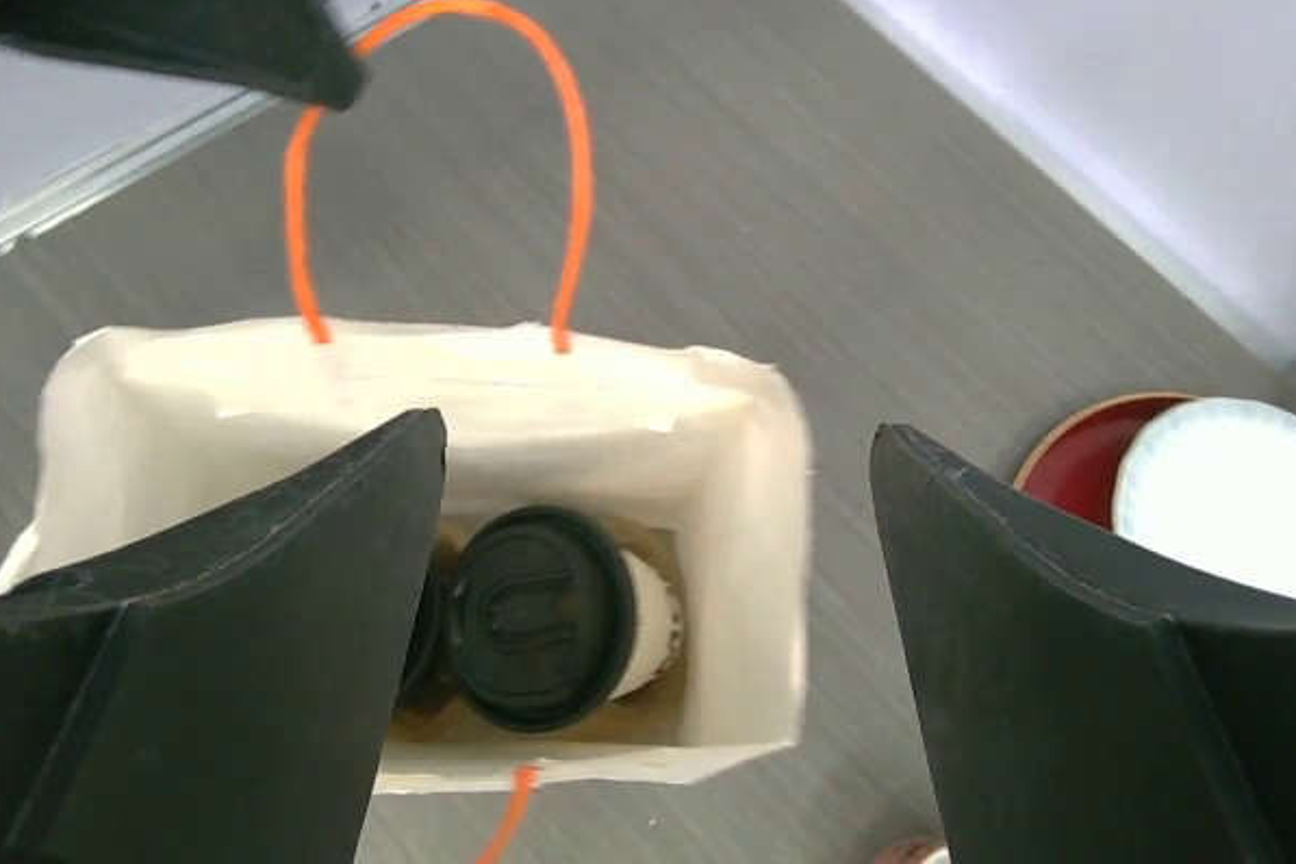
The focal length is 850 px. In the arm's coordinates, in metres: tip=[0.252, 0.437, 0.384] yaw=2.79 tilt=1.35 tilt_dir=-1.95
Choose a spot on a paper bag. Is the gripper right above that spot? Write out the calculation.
Paper bag: pixel (161, 424)
Spot straight below the gripper: (593, 623)
Gap right in the image ≈ -0.143 m
Gap up in the image ≈ 0.045 m
Image right, in the arm's axes = (cos(yaw), sin(yaw)) = (cos(2.79), sin(2.79)) = (-0.939, 0.344)
Image up, in the arm's axes = (-sin(yaw), cos(yaw)) = (-0.344, -0.939)
Move = gap right * image right + gap up * image up = -0.143 * (-0.939, 0.344) + 0.045 * (-0.344, -0.939) = (0.119, -0.091) m
New position = tip + move = (0.252, 0.437) + (0.119, -0.091) = (0.371, 0.346) m
Distance to move = sqrt(0.119^2 + (-0.091)^2) = 0.150 m
Lined up (within 0.02 m)? 0.150 >= 0.02, so no
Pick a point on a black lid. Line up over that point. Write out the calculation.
Black lid: pixel (543, 608)
Spot straight below the gripper: (593, 623)
Gap right in the image ≈ -0.019 m
Gap up in the image ≈ 0.007 m
Image right, in the arm's axes = (cos(yaw), sin(yaw)) = (cos(2.79), sin(2.79)) = (-0.939, 0.344)
Image up, in the arm's axes = (-sin(yaw), cos(yaw)) = (-0.344, -0.939)
Move = gap right * image right + gap up * image up = -0.019 * (-0.939, 0.344) + 0.007 * (-0.344, -0.939) = (0.015, -0.013) m
New position = tip + move = (0.252, 0.437) + (0.015, -0.013) = (0.267, 0.424) m
Distance to move = sqrt(0.015^2 + (-0.013)^2) = 0.01985 m
Lined up already (within 0.02 m)? 0.01985 < 0.02, so yes
